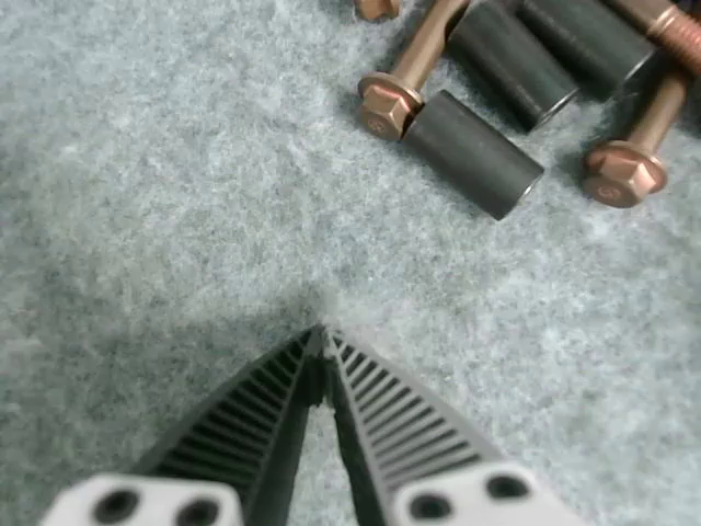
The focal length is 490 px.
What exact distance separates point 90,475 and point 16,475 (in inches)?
0.84

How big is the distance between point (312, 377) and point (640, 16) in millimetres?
125

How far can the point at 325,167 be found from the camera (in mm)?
140

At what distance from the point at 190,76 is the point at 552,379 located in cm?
13.3

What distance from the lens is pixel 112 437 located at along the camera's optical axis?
137 mm

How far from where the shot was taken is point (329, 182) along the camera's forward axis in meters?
0.140

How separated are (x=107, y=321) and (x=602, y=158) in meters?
0.141

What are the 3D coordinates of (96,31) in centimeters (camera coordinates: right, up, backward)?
(-7.6, 6.9, -14.7)

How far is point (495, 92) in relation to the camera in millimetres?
133

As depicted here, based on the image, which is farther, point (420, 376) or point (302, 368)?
point (420, 376)

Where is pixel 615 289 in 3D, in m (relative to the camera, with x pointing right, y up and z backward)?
(0.071, -0.007, -0.133)

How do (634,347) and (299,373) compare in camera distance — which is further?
(634,347)

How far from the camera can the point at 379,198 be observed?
0.139 m

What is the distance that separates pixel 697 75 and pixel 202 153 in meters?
0.136

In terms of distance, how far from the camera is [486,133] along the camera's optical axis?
0.126 m

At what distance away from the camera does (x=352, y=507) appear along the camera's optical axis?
0.131 metres

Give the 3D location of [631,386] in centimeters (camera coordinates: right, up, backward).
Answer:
(7.4, -3.2, -13.1)

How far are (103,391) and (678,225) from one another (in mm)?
164

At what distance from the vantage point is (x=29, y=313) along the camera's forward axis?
0.141 m

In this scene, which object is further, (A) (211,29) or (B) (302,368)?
(A) (211,29)

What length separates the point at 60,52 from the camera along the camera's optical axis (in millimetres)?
147
